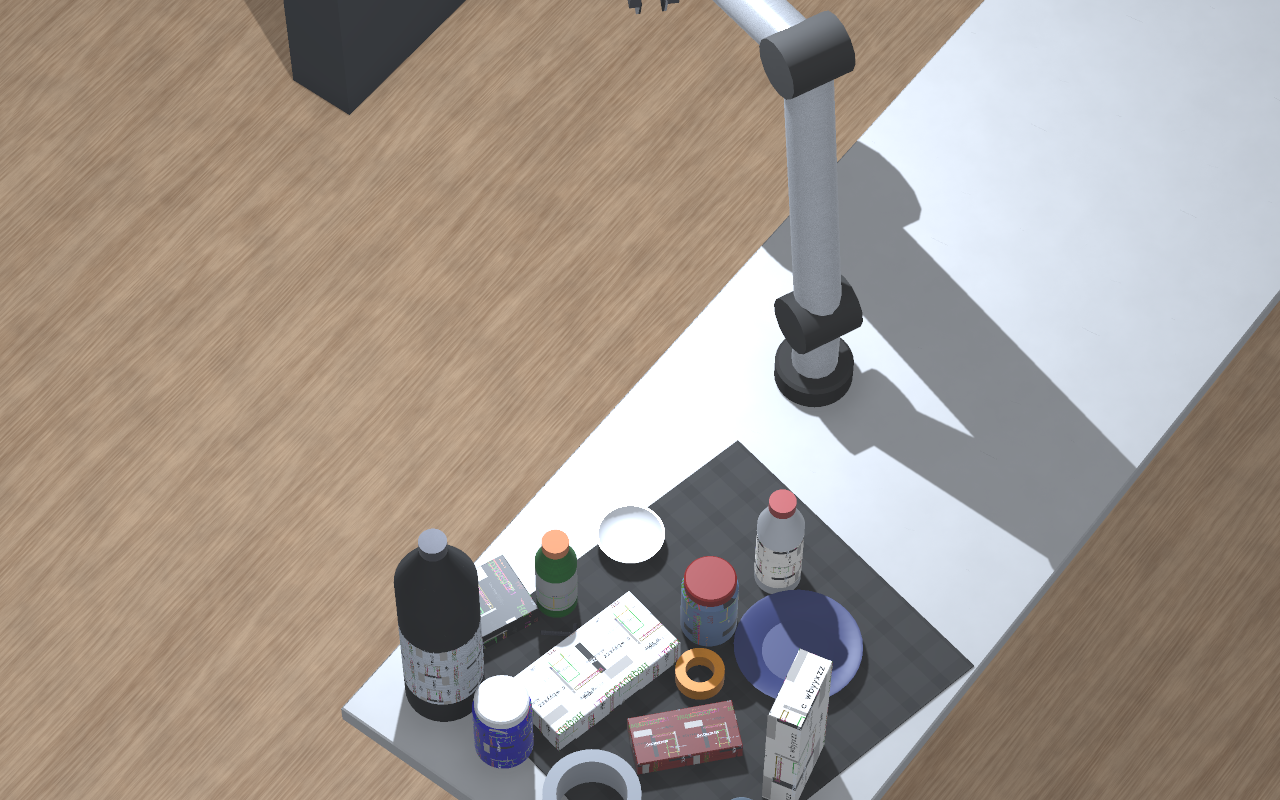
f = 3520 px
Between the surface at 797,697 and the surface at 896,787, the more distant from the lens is the surface at 896,787.
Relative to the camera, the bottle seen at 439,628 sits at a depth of 12.0 ft.
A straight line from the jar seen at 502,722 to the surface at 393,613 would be 3.2 ft long.
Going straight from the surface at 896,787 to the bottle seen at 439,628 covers 3.5 ft.
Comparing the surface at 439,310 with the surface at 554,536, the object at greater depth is the surface at 439,310.
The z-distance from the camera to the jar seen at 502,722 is 12.2 ft.
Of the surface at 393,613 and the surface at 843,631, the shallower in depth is the surface at 843,631.
